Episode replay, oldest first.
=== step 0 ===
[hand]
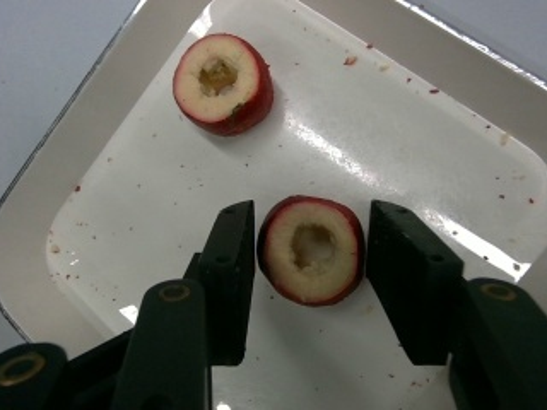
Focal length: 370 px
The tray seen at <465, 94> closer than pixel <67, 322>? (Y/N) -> Y.
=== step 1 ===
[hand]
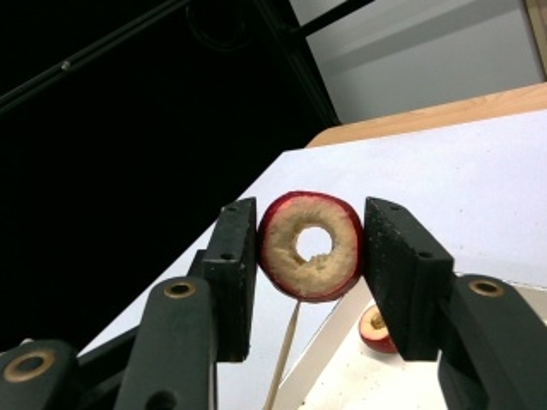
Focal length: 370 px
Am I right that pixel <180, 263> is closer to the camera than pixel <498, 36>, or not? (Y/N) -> Y.
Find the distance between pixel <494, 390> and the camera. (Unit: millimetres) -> 50 mm.
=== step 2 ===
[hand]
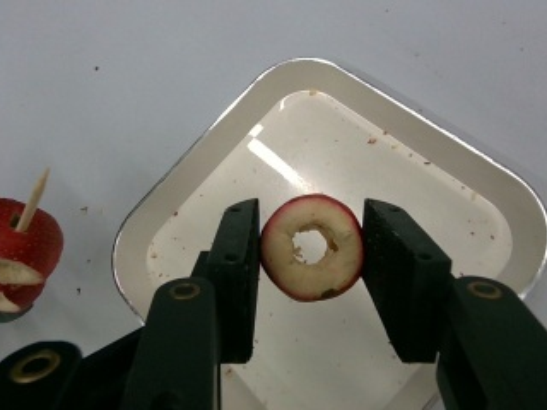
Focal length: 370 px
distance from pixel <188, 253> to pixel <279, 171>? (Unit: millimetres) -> 62 mm.
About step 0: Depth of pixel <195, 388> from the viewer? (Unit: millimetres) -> 47 mm.
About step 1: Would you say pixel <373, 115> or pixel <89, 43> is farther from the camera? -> Pixel <373, 115>.
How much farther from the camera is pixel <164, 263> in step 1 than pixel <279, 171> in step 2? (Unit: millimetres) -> 1048 mm.
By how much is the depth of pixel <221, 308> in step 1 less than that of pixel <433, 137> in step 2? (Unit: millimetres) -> 89 mm.
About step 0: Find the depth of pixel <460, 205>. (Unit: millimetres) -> 108 mm.
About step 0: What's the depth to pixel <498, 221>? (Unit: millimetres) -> 105 mm.
